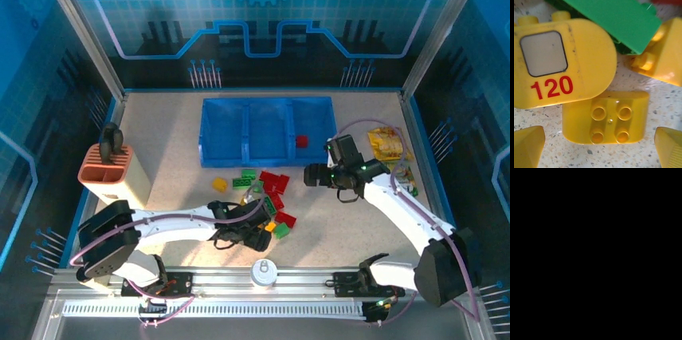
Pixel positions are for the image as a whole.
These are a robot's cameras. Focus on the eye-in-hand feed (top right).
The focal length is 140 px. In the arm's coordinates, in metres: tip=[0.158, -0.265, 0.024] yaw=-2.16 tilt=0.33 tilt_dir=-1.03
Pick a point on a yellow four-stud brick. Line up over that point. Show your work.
Yellow four-stud brick: pixel (606, 117)
Where the gripper would land: (599, 133)
Error right in the picture ≈ 0.004 m
Error up in the picture ≈ 0.014 m
Picture right, in the arm's axes = (cos(yaw), sin(yaw)) = (cos(-2.16), sin(-2.16)) = (-0.556, -0.831)
Picture up, in the arm's axes = (-sin(yaw), cos(yaw)) = (0.831, -0.556)
Move = error right × picture right + error up × picture up = 0.004 × (-0.556, -0.831) + 0.014 × (0.831, -0.556) = (0.009, -0.011) m
New position = tip + move = (0.158, -0.265) + (0.009, -0.011) = (0.167, -0.276) m
Distance to move = √(0.009² + (-0.011)²) = 0.014 m
Lined up already (within 0.02 m)? 0.014 < 0.02, so yes
